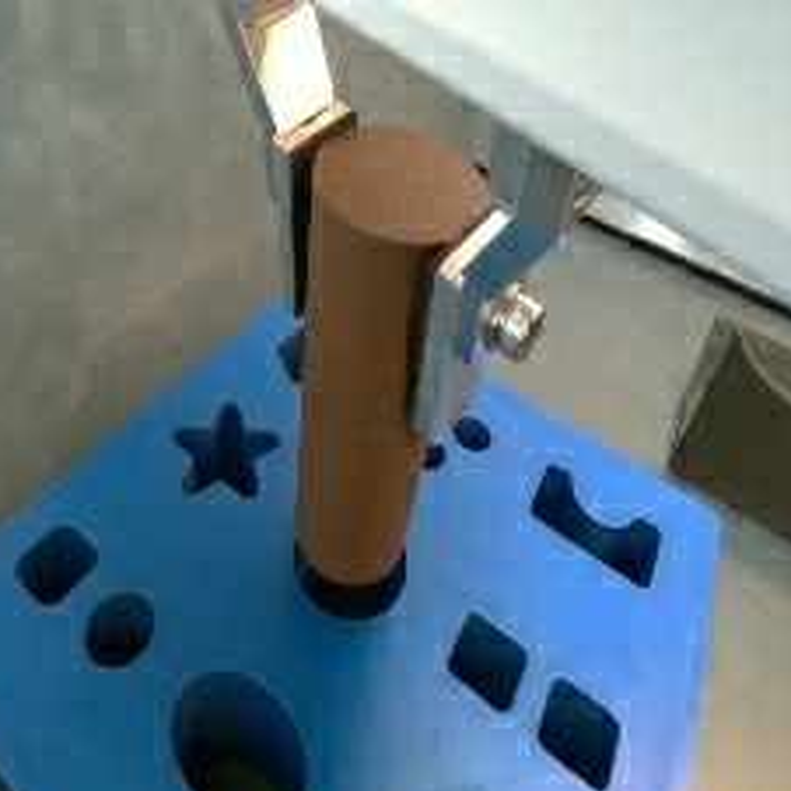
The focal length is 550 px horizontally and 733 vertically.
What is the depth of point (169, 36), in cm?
33.4
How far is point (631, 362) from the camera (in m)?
0.399
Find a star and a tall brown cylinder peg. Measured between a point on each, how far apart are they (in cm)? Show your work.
Star: at (225, 453), depth: about 25.5 cm
Tall brown cylinder peg: at (386, 201), depth: about 12.0 cm
Offset across the image: about 7.6 cm
Depth offset = 25.5 - 12.0 = 13.5 cm
Distance = sqrt(offset across the image^2 + depth offset^2) = sqrt(7.6^2 + 13.5^2) = 15.5 cm
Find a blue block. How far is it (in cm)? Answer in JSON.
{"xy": [383, 747], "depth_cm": 16.7}
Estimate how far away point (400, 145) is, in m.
0.133
